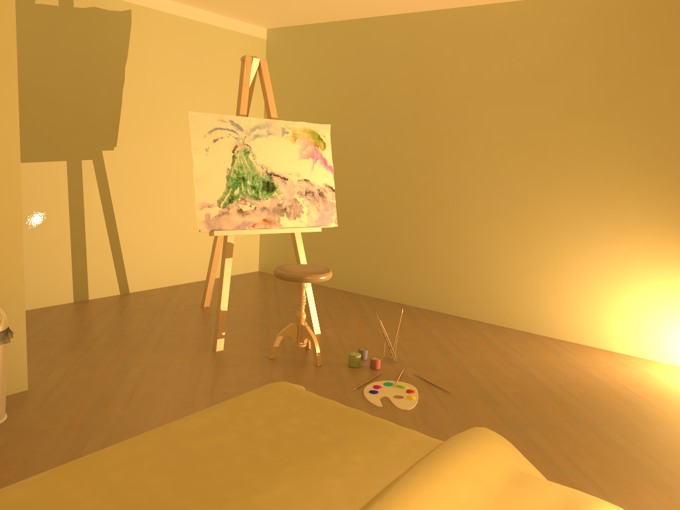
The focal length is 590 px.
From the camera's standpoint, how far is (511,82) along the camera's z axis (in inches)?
170

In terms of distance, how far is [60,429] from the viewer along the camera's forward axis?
2539 mm

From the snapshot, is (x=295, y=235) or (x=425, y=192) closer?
(x=295, y=235)

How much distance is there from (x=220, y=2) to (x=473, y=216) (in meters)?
2.68

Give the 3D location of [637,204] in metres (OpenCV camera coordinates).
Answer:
(1.97, -0.34, 3.90)

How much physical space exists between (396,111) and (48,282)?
9.95ft

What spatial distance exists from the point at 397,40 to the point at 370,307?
7.27 ft

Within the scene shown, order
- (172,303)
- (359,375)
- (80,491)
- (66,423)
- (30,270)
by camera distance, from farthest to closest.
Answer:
(172,303) > (30,270) > (359,375) > (66,423) > (80,491)

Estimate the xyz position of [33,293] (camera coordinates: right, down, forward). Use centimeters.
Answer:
(-223, 28, 428)

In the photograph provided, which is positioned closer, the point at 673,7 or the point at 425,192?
the point at 673,7

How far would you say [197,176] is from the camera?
3516 mm

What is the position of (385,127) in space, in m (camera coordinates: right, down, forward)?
(0.39, -1.08, 5.01)

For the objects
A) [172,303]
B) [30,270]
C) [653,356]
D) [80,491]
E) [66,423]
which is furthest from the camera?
[172,303]

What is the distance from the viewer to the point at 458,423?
2821 millimetres

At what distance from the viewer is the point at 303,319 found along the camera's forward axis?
355 cm

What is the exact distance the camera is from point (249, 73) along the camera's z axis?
12.4 feet

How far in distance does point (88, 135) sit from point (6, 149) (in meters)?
1.85

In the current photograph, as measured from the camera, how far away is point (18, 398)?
2.82m

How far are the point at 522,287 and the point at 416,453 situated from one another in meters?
3.03

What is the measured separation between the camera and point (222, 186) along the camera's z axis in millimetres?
3615

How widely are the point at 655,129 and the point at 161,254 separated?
12.8 ft

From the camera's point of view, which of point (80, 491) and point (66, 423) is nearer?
point (80, 491)

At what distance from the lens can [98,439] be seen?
247 centimetres
